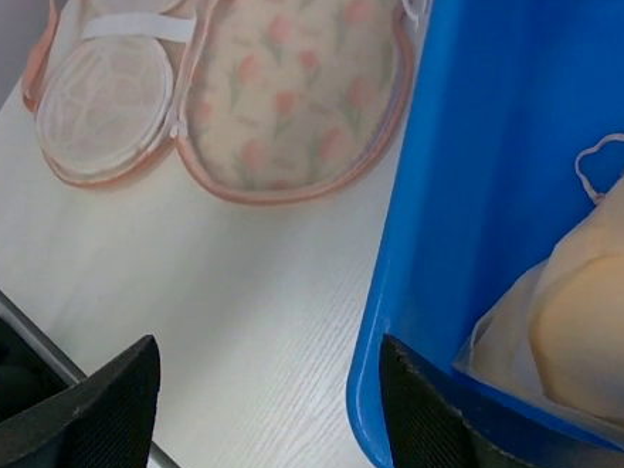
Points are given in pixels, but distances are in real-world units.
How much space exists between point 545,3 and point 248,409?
37.0cm

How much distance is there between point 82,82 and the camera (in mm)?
563

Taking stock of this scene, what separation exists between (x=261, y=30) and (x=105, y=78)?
0.563 feet

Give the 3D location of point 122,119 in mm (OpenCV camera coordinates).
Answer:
(-184, -110, 532)

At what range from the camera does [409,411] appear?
11.8 centimetres

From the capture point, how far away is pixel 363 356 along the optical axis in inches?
10.70

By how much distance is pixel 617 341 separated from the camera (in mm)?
309

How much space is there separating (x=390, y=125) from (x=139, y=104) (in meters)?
0.25

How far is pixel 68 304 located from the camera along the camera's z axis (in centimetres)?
49.8

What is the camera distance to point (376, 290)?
0.914ft

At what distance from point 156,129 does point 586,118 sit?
0.35m

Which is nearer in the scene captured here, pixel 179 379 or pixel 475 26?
pixel 475 26

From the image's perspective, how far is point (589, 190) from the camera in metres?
0.37

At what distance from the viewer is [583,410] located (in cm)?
32.7

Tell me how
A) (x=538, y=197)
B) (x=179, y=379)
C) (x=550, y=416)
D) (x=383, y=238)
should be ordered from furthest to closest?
(x=179, y=379)
(x=538, y=197)
(x=550, y=416)
(x=383, y=238)

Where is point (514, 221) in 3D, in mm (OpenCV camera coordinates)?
(137, -8, 387)

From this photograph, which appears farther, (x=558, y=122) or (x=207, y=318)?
(x=207, y=318)

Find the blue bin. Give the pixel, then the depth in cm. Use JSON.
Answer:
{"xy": [461, 143], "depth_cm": 33.5}
